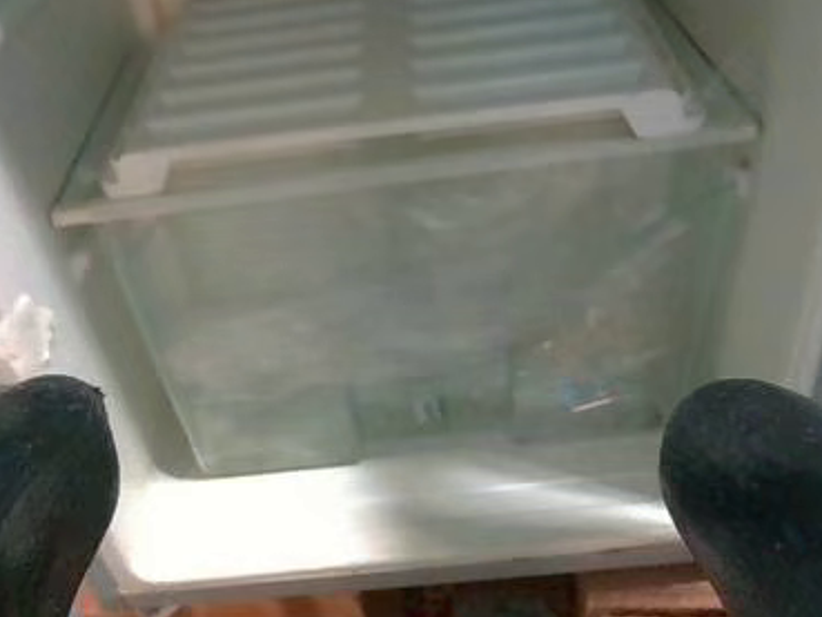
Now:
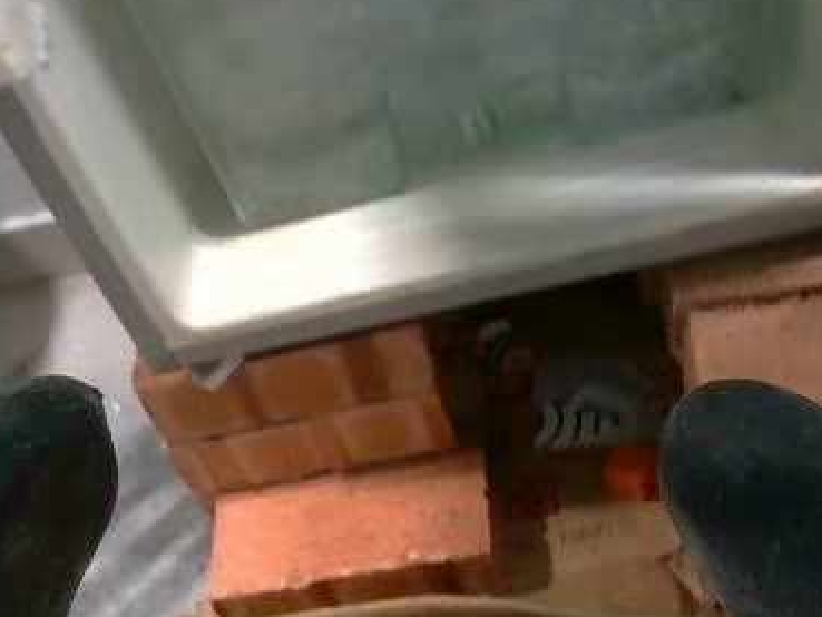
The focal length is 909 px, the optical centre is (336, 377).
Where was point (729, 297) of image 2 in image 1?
[638, 608]
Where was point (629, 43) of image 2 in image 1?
[571, 370]
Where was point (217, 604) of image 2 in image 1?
out of view
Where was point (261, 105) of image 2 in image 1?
[235, 379]
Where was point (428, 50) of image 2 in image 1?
[394, 354]
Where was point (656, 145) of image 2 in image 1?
[586, 455]
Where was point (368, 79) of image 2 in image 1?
[337, 369]
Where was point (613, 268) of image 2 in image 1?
[539, 571]
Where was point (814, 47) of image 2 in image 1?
hidden
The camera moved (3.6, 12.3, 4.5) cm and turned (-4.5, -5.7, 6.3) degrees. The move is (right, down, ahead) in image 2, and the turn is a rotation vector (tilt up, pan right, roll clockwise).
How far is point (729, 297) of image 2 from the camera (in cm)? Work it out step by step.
Match in image 1: (638, 608)
Lens distortion: small
With the camera's turn undone = (638, 608) rotated by (4.5, 5.7, -6.3) degrees = (757, 501)
Parallax in y = 501 − 297 = 204 px
Pixels from centre = 501 − 377 = 124 px
Depth = (focal length × move down − pixels from centre × move ahead) / parallax = (909 × 12.3 − 124 × 4.5) / 204 = (11180.7 − 558) / 204 = 10622.7 / 204 = 52.1 cm
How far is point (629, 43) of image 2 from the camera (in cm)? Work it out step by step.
Match in image 1: (571, 370)
Lens distortion: small
With the camera's turn undone = (571, 370) rotated by (4.5, 5.7, -6.3) degrees = (665, 265)
Parallax in y = 265 − 43 = 222 px
Pixels from centre = 265 − 377 = -112 px
Depth = (focal length × move down − pixels from centre × move ahead) / parallax = (909 × 12.3 − (-112) × 4.5) / 222 = (11180.7 − (-504)) / 222 = 11684.7 / 222 = 52.6 cm
